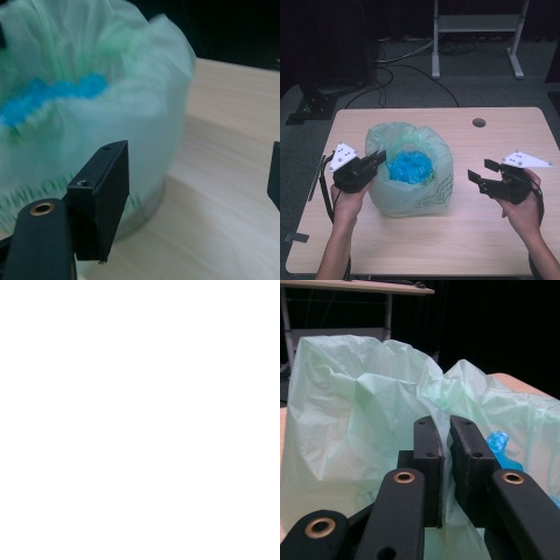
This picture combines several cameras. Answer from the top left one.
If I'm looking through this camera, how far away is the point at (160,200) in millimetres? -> 289 mm
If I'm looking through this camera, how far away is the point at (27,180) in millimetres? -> 170 mm
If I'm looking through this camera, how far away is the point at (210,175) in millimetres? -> 298 mm
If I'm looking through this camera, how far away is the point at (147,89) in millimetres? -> 178 mm
